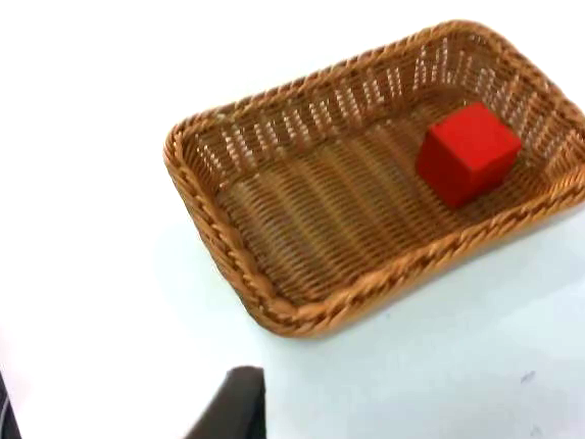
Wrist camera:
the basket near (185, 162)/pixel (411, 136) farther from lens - pixel (411, 136)
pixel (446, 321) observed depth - 443 millimetres
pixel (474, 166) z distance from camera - 438 millimetres
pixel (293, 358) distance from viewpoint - 425 millimetres
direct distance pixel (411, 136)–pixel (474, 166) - 96 millimetres
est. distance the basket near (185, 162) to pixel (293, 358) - 156 millimetres
